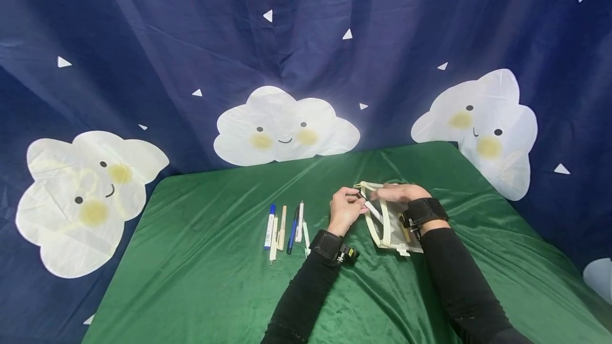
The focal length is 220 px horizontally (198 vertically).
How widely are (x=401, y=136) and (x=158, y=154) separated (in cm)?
81.4

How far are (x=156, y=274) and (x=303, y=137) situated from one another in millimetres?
549

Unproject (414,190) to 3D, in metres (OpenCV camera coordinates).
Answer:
(0.226, 0.043, 0.474)

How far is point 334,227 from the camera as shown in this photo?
1.523 feet

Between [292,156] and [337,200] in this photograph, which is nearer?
[337,200]

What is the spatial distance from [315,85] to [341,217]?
0.377m

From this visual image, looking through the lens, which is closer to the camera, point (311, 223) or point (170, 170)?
point (311, 223)

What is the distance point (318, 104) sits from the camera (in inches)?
24.79

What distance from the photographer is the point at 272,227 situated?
1.914 ft

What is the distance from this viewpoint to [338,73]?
1.868 feet

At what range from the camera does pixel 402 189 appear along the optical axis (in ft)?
1.605

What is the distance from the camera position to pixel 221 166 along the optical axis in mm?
768

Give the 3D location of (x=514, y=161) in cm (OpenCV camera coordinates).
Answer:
(52.4, -2.8, 56.7)

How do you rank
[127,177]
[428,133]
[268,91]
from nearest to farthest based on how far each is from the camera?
[268,91]
[127,177]
[428,133]

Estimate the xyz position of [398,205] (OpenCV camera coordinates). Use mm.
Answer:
(218, 90, 535)

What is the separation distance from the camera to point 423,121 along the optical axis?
27.91 inches

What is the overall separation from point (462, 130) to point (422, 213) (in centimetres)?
46.0

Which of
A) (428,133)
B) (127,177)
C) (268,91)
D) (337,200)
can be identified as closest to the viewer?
(337,200)

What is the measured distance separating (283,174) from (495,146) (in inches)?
23.72

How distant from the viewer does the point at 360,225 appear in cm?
56.9

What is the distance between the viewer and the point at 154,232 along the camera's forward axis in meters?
0.609

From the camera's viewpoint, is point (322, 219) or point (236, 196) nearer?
point (322, 219)

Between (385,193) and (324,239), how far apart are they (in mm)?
182
